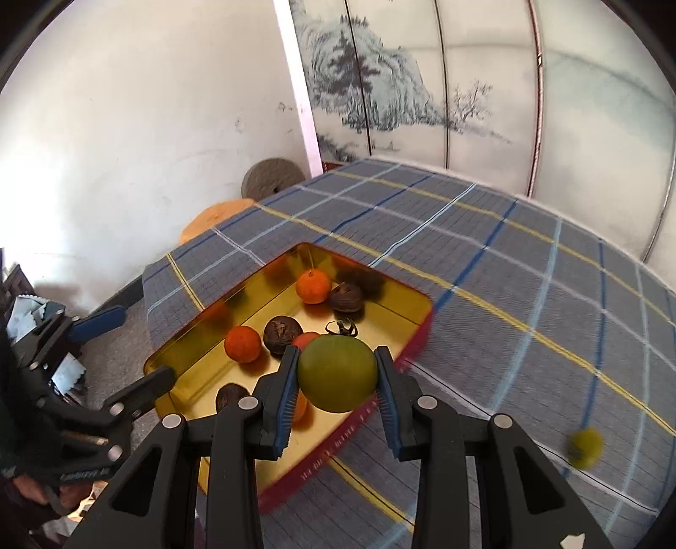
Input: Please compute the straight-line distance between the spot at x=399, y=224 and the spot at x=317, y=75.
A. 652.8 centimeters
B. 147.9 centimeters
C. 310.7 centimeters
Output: B. 147.9 centimeters
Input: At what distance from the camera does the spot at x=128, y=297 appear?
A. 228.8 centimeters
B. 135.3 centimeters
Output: B. 135.3 centimeters
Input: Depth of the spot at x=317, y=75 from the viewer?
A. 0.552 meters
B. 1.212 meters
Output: B. 1.212 meters
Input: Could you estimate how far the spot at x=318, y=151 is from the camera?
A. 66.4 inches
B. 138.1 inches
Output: A. 66.4 inches
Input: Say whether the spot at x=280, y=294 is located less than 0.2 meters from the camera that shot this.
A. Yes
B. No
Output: B. No
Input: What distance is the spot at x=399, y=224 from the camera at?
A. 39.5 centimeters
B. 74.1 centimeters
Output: A. 39.5 centimeters
